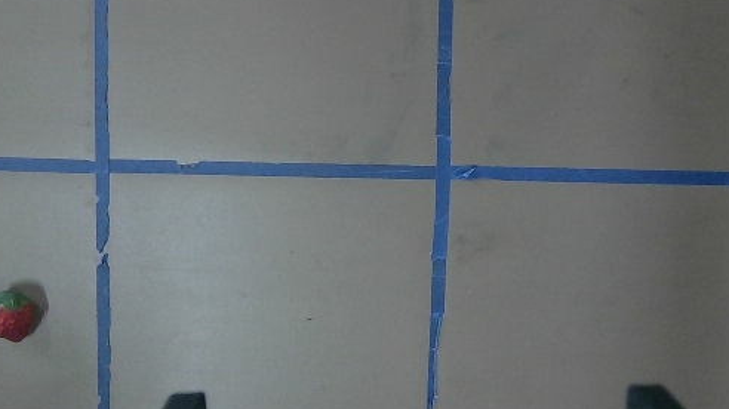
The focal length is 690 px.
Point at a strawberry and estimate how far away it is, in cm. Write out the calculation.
Pixel: (11, 317)
Endpoints: (0, 336), (21, 294)
Span in pixels = √((21 - 0)² + (336 - 294)²) = 47 px
Actual span ≈ 3.1 cm
Distance = focal length · actual span / span in pixels = 690 · 3.1 / 47 = 45.5 cm
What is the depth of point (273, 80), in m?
0.48
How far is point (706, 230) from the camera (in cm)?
47.7
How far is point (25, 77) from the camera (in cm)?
48.9
